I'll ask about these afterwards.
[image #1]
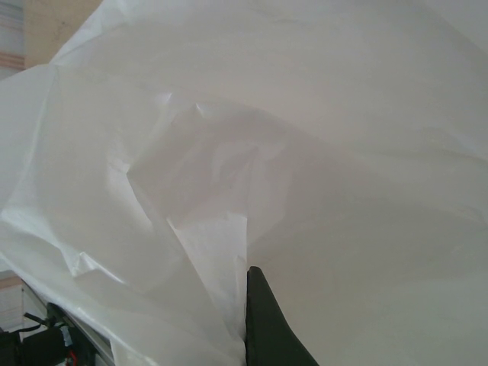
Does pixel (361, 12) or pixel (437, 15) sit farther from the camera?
Pixel (361, 12)
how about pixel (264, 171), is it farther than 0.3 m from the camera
Nope
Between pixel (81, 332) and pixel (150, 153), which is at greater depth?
Pixel (81, 332)
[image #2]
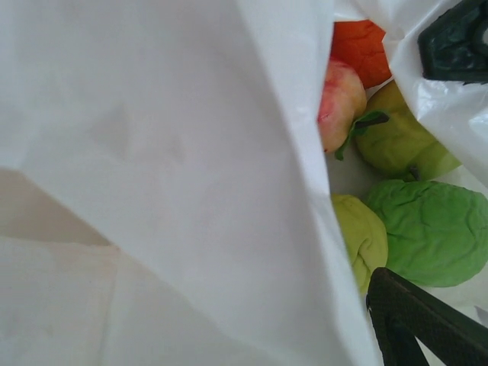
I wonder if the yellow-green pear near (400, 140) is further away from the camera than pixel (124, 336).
Yep
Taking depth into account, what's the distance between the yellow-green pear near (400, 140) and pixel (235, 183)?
0.106 m
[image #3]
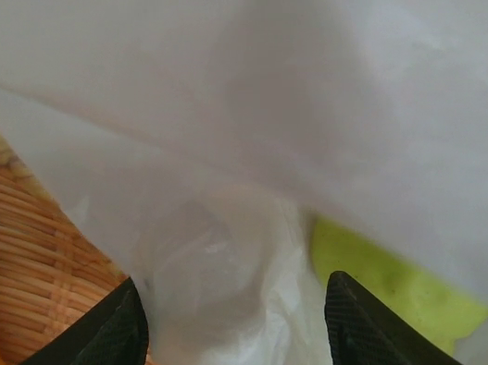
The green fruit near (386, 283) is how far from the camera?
0.118 m
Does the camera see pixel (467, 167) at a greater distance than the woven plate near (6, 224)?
Yep
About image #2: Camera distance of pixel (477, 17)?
0.086 m
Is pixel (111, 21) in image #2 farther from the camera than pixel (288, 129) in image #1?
Nope
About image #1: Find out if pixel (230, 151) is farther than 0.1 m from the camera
Yep
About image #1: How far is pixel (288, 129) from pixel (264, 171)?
0.037 m
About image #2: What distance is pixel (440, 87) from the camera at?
0.103 m
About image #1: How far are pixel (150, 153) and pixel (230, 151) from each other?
0.072 m
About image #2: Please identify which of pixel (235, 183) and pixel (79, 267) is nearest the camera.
Pixel (79, 267)
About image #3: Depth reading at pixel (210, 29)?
0.141 m
